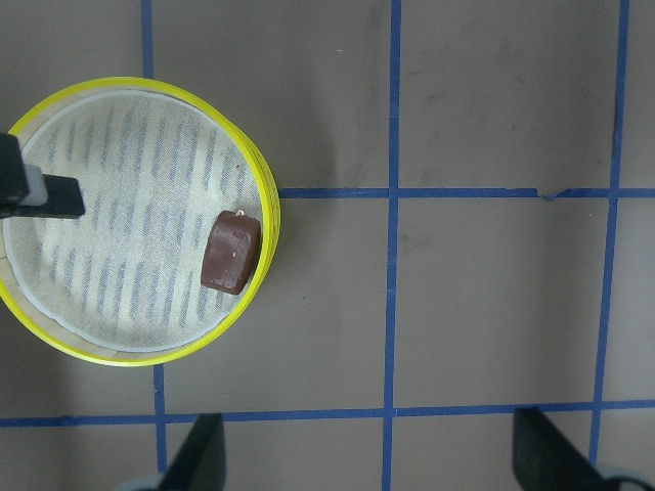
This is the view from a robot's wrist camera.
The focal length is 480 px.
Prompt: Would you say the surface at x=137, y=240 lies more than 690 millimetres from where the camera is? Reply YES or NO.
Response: NO

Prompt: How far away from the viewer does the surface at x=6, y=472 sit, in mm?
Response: Approximately 505 millimetres

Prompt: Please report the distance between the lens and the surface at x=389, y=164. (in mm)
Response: Approximately 487 millimetres

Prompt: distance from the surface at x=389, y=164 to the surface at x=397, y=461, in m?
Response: Approximately 0.327 metres

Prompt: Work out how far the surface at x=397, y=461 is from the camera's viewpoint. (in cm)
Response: Approximately 52.9 centimetres

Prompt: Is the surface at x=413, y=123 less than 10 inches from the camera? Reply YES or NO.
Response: NO

